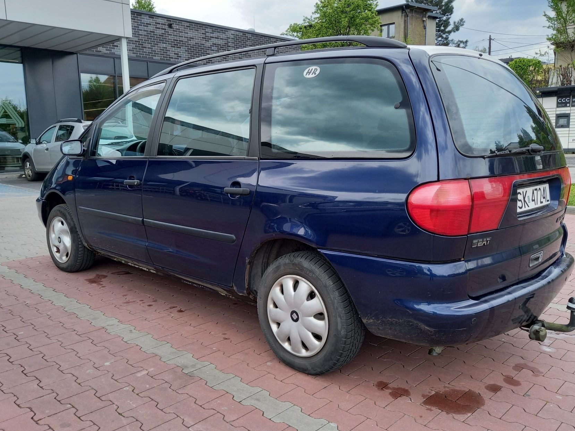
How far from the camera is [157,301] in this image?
4.44 metres

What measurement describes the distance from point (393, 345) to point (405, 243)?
1.30 m

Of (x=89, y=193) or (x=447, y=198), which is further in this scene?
(x=89, y=193)

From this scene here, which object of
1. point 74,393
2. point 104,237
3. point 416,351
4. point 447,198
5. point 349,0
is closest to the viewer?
point 447,198

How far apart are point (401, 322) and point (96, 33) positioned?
46.9 ft

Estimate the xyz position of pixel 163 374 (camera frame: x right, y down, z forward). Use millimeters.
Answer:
(-757, 973, 3098)

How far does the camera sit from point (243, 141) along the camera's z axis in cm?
331

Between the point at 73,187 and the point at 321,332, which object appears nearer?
the point at 321,332

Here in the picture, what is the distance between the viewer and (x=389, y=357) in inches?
132

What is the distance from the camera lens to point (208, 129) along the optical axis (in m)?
3.59

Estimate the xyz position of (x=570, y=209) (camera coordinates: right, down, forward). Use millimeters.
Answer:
(4796, -94, 8694)

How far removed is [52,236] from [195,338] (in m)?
2.58

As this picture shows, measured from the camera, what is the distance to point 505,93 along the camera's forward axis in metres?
3.05

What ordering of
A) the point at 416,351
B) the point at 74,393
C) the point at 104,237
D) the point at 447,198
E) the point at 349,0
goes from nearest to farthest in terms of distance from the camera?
the point at 447,198 < the point at 74,393 < the point at 416,351 < the point at 104,237 < the point at 349,0

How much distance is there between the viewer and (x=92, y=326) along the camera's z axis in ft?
12.7

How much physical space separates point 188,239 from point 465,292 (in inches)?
76.7

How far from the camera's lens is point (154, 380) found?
3.02m

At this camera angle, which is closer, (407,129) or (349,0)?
(407,129)

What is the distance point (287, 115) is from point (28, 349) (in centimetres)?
238

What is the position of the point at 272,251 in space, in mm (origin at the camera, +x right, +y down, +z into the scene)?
(-98, 232, 3242)

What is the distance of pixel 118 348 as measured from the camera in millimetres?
3477

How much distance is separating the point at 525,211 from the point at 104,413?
8.20 ft

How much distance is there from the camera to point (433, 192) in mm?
2431
